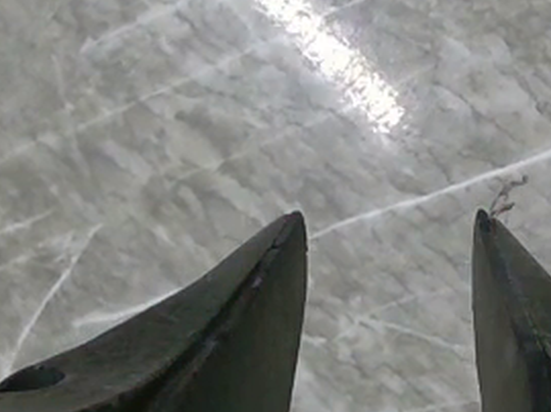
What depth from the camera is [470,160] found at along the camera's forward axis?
0.897ft

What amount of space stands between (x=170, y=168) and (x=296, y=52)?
2.90 inches

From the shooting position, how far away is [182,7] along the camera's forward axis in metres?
0.317

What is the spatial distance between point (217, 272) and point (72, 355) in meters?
0.031

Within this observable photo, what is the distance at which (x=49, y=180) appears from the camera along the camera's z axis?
364 millimetres

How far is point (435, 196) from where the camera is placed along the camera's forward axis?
0.925ft

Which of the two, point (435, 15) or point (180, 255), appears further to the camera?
point (180, 255)

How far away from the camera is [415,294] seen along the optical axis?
0.293 m

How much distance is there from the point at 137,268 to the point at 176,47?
9.4 cm

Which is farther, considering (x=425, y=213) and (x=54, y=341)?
(x=54, y=341)

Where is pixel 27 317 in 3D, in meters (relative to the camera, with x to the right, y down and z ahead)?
(-0.108, 0.048, 0.385)

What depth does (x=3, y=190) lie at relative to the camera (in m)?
0.378

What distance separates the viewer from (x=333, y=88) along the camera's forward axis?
29.3 centimetres

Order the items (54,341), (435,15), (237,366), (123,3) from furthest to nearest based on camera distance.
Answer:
(54,341)
(123,3)
(435,15)
(237,366)

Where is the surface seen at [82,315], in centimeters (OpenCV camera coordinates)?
(-8.1, 4.6, 36.9)

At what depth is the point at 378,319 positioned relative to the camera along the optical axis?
302mm

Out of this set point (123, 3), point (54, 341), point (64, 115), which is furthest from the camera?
point (54, 341)

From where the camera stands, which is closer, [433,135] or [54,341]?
[433,135]

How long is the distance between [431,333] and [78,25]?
189 mm

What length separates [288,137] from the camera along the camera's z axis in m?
0.306

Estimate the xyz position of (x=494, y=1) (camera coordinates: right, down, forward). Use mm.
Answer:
(73, -69, 259)

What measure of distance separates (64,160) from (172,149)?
0.179ft

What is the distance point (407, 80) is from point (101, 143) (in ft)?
0.449
